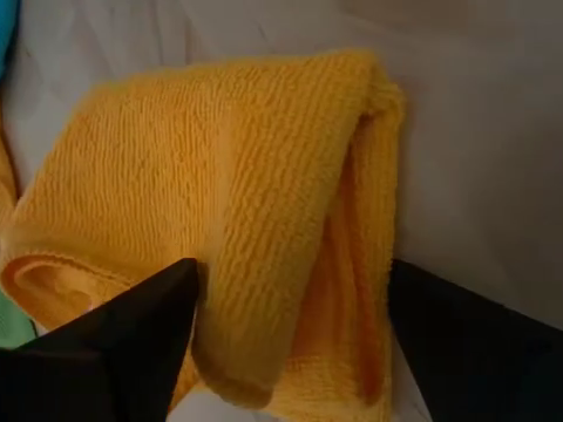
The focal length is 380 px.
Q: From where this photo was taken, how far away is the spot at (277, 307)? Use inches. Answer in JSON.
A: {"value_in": 3.4}
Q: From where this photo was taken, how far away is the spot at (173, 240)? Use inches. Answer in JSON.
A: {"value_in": 4.6}
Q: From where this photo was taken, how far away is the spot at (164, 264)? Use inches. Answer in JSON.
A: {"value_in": 4.7}
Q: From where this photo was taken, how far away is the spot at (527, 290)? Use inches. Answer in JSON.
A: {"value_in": 3.6}
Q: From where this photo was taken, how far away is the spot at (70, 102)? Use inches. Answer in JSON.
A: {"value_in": 6.8}
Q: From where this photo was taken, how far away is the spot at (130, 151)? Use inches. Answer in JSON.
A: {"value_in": 4.9}
